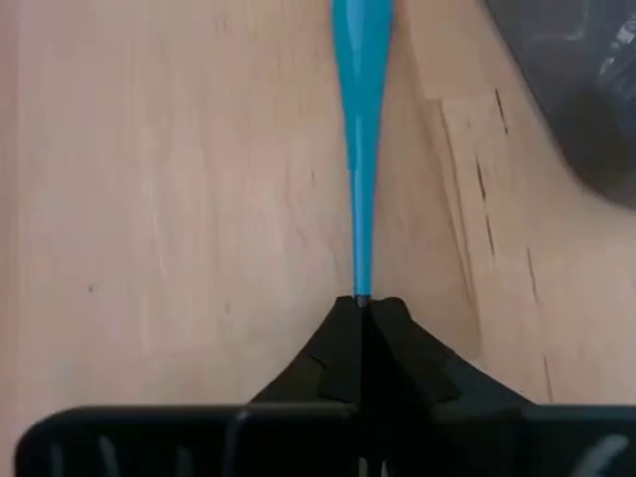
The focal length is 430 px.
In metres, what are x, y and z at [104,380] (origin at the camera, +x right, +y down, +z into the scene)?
(-0.056, 0.038, 0.114)

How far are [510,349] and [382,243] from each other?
0.04 m

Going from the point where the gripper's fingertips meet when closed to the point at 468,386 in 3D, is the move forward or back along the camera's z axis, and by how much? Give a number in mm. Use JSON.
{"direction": "back", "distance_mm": 46}

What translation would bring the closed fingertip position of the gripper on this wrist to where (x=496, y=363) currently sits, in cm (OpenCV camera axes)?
(3.1, 1.2, -0.4)

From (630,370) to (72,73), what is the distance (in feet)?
0.58

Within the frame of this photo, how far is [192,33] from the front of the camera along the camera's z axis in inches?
5.27

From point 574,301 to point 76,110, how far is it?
0.495ft

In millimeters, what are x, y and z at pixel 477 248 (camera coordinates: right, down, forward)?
(42, 3, 111)

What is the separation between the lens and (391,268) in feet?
0.37

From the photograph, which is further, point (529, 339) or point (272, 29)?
point (272, 29)

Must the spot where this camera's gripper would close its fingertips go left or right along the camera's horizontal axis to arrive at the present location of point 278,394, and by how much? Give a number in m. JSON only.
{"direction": "left", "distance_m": 0.018}

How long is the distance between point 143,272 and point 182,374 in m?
0.03

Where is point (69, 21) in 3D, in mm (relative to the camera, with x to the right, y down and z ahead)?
(-80, -70, 140)

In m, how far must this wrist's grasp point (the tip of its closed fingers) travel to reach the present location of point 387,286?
0.008

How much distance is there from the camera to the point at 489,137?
0.12 m

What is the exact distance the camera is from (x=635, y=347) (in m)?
0.10

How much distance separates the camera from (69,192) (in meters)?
0.13

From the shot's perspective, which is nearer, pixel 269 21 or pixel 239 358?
pixel 239 358

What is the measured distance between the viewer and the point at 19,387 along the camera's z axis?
0.381ft

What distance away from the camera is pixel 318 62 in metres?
0.13

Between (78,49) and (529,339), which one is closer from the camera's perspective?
(529,339)

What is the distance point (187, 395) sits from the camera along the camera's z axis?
0.365 feet

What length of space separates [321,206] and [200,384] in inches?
2.22

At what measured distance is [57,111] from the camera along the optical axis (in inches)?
5.24

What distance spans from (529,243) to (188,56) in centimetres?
11.2
